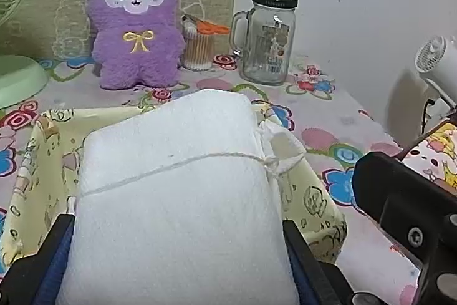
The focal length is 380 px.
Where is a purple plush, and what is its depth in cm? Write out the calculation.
Pixel: (133, 2)
Endpoints: (94, 26), (176, 17)
Size in the image = √((176 − 94)² + (26 − 17)²) = 82 px
True size ≈ 12.4 cm
Distance from the camera = focal length × true size / size in the image = 380 × 12.4 / 82 = 57.5 cm
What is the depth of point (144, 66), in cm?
55.3
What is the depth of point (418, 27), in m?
0.753
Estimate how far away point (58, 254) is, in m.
0.095
